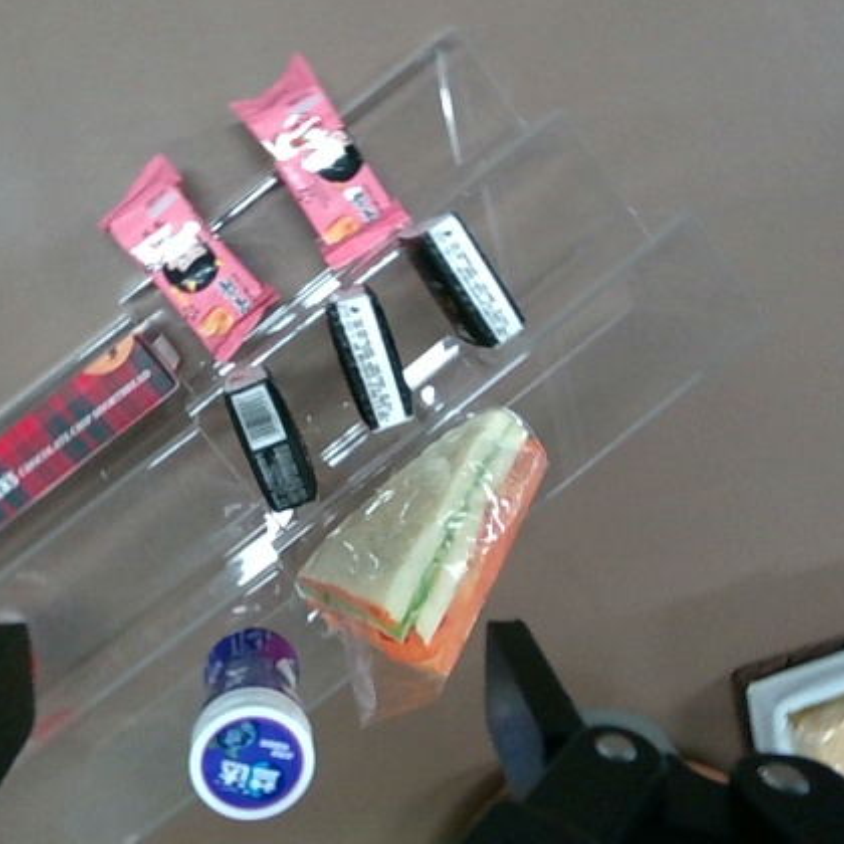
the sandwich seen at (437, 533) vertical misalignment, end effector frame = 5 cm down
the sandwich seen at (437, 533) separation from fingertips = 20 cm
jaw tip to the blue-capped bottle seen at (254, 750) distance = 22 cm
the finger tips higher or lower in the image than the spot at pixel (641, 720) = higher
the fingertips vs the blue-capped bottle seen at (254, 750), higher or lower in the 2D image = higher
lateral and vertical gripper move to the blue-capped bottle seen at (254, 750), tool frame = 2 cm left and 14 cm down
